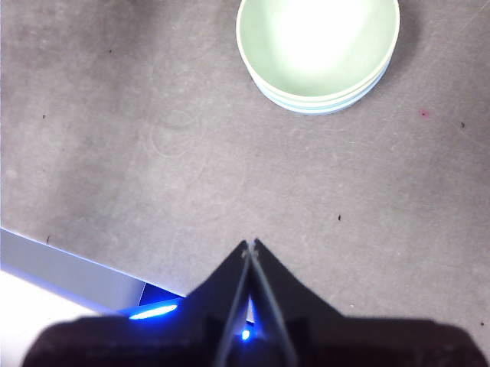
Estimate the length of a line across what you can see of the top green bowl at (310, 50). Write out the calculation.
Physical size ~ 13.1 cm
Opposite edges: (240, 50), (392, 50)
Size in pixels = 392 - 240 = 152 px
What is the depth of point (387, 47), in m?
0.298
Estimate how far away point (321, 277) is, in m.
0.351
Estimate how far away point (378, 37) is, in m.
0.316
